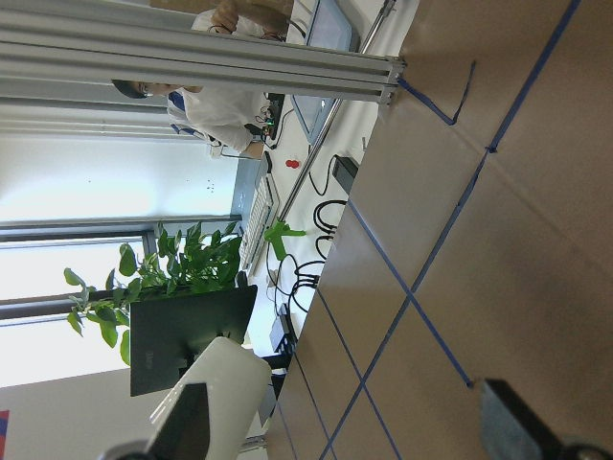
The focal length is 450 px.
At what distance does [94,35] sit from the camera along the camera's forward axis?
1.611 ft

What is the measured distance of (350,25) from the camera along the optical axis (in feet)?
2.87

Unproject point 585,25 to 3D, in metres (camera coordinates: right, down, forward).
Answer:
(0.255, -0.188, 0.407)

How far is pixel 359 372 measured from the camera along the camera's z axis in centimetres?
82.3

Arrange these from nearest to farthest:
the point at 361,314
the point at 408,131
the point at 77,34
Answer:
the point at 77,34, the point at 408,131, the point at 361,314

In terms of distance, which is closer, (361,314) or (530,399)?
(530,399)

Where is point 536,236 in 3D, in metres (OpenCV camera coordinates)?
(0.238, 0.006, 0.464)

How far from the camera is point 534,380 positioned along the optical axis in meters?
0.47

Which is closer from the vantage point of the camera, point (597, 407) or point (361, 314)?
point (597, 407)

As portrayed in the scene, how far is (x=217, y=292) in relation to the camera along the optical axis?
3.653ft

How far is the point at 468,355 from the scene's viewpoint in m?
0.56

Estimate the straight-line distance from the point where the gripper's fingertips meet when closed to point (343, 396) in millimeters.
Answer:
781

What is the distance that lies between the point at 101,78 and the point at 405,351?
561mm

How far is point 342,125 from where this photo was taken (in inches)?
38.52

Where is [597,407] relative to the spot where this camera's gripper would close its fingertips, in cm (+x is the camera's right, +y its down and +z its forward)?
(25.8, 10.8, 25.2)

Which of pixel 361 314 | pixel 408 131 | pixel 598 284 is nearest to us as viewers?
pixel 598 284

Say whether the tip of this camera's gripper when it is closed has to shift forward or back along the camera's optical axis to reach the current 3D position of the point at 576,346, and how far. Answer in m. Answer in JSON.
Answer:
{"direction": "forward", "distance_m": 0.270}

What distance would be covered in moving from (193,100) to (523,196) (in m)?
1.38

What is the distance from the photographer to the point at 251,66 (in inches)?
22.32

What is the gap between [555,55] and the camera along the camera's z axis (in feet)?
1.43

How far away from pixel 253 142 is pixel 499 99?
1383 millimetres

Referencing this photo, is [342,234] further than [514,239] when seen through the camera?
Yes

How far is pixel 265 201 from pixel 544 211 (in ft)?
3.37

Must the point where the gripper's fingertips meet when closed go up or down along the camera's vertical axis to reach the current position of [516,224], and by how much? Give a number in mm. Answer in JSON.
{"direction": "up", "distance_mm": 63}

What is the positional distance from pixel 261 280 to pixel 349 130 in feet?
2.48

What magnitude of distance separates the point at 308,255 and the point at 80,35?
776 millimetres

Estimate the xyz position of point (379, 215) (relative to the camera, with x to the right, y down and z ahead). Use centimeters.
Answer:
(11.7, -2.5, 73.4)
